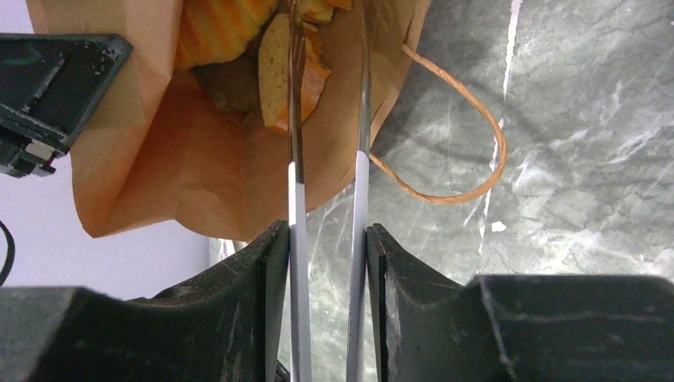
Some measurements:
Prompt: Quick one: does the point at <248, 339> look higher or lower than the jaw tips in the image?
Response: The point at <248, 339> is lower in the image.

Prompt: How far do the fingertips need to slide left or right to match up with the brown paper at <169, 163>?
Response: Roughly 5.2 inches to the left for the brown paper at <169, 163>.

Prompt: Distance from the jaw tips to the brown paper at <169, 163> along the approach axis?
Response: Around 4.3 inches forward.

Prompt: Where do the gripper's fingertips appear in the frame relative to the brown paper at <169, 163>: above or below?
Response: The gripper's fingertips appear below the brown paper at <169, 163> in the frame.

